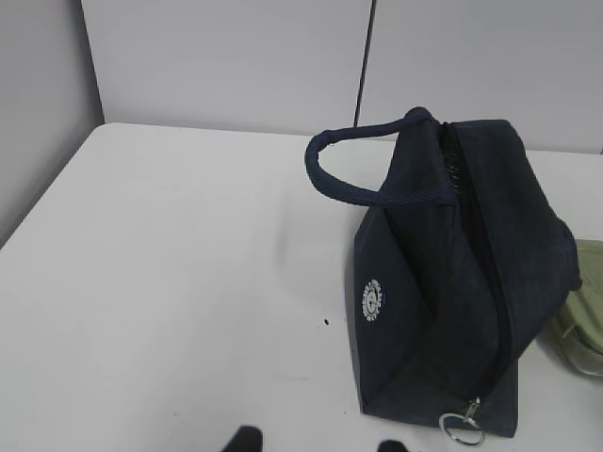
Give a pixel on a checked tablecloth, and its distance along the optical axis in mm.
checked tablecloth not visible
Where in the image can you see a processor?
not found
Given point [16, 101] and point [301, 127], return the one closer to the camera.
point [16, 101]
Find any bag and give the pixel.
[463, 283]
